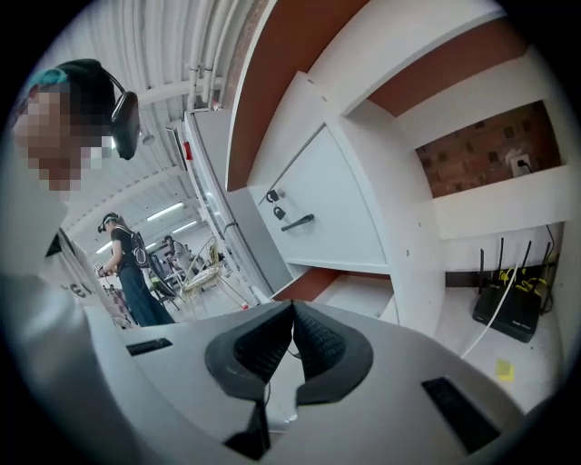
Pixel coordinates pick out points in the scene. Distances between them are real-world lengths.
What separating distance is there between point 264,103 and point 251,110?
20 millimetres

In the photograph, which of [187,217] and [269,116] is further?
[187,217]

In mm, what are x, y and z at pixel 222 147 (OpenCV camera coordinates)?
(-416, -490, 685)

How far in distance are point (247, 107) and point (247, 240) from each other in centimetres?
61.3

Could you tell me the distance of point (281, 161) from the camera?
0.724ft

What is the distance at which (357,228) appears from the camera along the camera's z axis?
16.4cm

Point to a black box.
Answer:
[508, 313]

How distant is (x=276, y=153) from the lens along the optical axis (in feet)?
0.730

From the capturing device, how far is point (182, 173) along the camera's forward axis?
2.374 m

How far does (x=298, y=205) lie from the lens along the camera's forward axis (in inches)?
9.48

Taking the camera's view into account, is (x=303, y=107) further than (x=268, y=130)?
No

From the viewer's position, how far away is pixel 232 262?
107.8 centimetres

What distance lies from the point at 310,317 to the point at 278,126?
24.7 centimetres

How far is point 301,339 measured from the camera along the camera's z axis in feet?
0.292

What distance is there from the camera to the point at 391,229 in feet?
0.461

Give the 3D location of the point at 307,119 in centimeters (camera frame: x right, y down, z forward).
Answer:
(1.7, -13.9, 14.4)

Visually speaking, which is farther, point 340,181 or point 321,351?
point 340,181

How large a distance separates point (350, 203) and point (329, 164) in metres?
0.054
